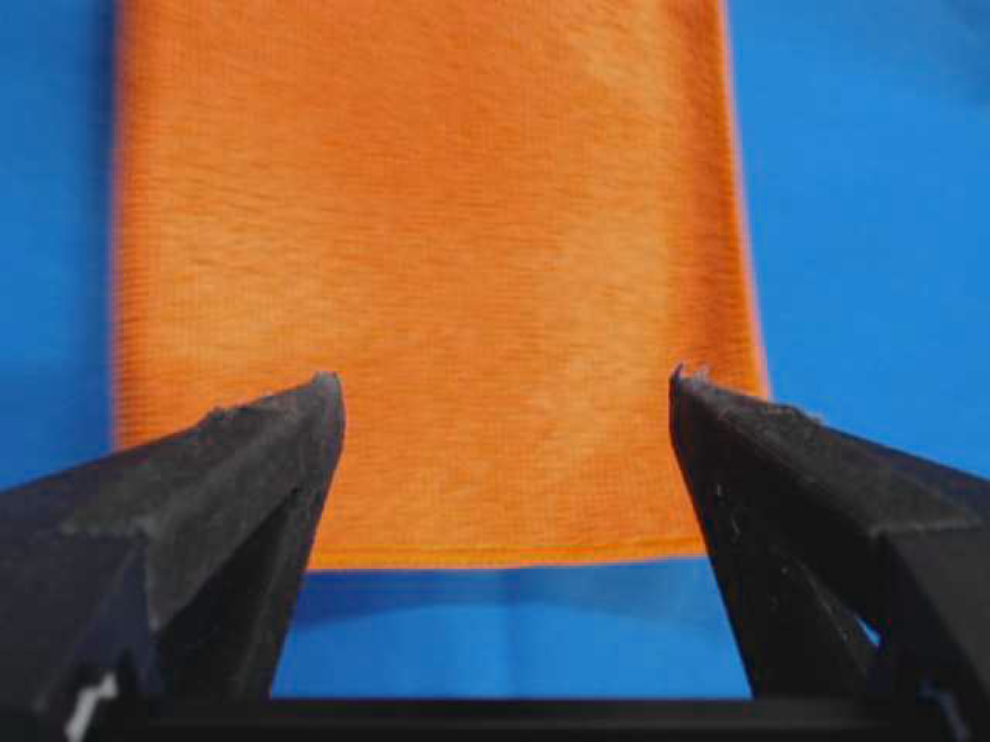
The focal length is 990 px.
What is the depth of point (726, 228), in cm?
25.8
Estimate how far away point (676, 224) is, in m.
0.254
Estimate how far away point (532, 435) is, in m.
0.234
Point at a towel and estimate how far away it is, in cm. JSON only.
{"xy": [435, 263], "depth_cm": 23.5}
